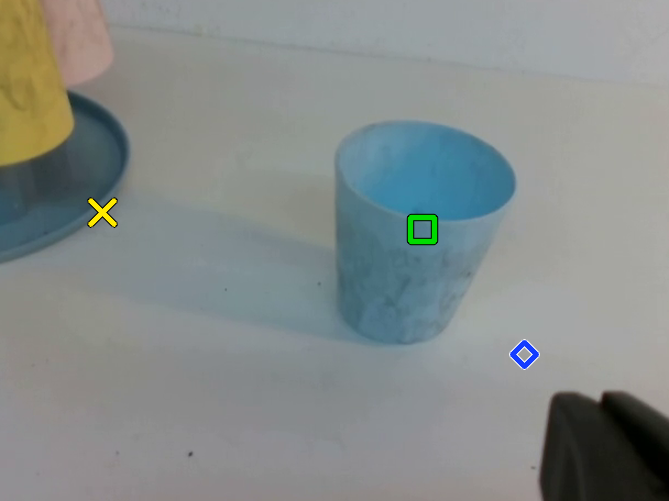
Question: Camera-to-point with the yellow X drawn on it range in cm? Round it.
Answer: 38 cm

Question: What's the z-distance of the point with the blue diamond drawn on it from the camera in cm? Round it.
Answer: 34 cm

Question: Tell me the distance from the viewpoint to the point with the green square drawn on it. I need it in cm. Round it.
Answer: 27 cm

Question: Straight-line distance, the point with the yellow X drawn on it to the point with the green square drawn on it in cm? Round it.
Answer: 20 cm

